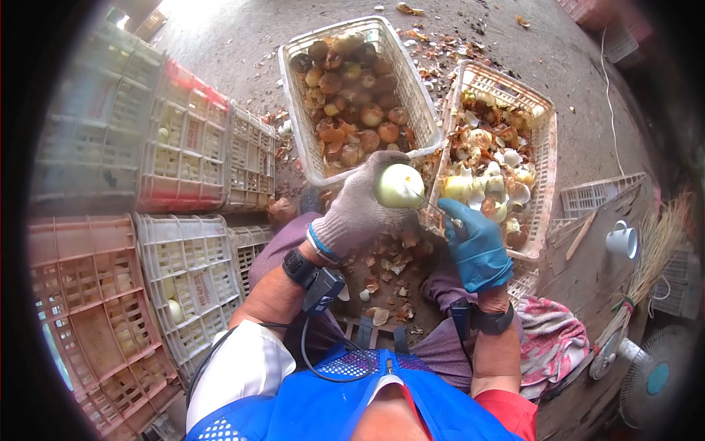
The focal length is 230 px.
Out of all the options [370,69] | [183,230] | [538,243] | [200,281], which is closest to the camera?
[183,230]

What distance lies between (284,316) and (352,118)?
641 mm

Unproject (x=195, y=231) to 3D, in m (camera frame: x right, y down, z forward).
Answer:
(-0.389, 0.008, 0.385)

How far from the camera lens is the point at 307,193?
2.419 ft

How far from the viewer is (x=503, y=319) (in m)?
0.262

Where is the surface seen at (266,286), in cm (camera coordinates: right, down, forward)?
(-14.9, 8.3, 28.8)

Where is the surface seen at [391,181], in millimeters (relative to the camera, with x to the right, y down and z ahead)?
(23, -57, 274)

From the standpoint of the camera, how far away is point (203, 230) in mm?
408

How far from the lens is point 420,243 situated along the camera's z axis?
75.5 centimetres

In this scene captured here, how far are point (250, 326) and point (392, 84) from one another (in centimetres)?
74.0

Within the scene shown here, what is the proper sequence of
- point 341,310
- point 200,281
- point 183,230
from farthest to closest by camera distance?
point 341,310 > point 200,281 > point 183,230

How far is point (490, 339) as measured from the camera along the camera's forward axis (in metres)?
0.274

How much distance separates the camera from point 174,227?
32.6 centimetres

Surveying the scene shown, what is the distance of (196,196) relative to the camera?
0.392 m

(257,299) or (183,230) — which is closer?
(257,299)

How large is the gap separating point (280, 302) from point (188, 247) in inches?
10.91

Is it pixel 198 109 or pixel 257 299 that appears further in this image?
pixel 198 109

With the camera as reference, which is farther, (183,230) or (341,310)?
(341,310)

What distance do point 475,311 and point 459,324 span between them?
34 mm

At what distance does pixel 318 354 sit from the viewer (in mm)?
372

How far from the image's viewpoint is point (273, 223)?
0.715 metres

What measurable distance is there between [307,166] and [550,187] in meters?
0.659

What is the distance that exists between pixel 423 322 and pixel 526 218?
50.9 centimetres
